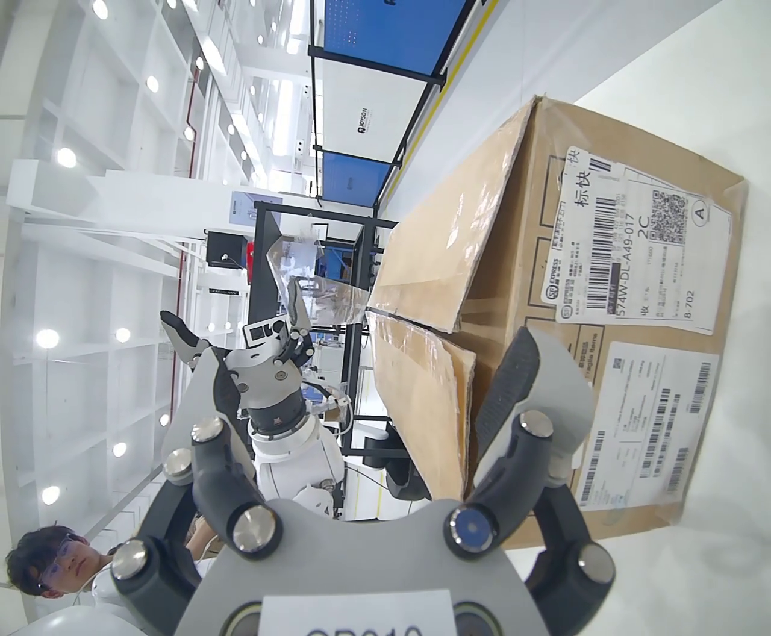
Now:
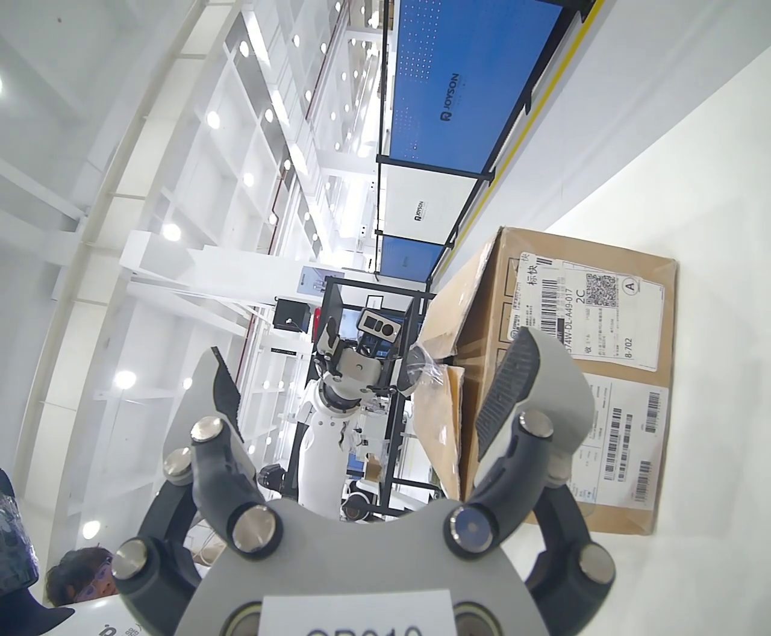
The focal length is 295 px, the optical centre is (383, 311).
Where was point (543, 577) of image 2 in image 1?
on the gripper
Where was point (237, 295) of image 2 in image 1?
[158, 230]
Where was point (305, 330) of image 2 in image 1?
[244, 266]
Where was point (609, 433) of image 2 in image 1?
[653, 422]
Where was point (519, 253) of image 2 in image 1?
[565, 149]
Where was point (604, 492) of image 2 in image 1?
[637, 492]
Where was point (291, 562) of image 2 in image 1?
on the gripper
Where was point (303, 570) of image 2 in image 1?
on the gripper
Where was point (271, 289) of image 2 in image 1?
[198, 221]
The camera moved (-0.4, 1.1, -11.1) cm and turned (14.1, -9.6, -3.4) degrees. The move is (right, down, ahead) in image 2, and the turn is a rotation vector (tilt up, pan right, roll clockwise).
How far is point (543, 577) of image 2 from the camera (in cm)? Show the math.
Same point in image 1: it moves with the camera, so can't triangulate
Depth ~ 6.4 cm
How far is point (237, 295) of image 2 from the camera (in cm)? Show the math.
Same point in image 1: (158, 230)
Lens distortion: too large to triangulate
Depth ~ 359.6 cm
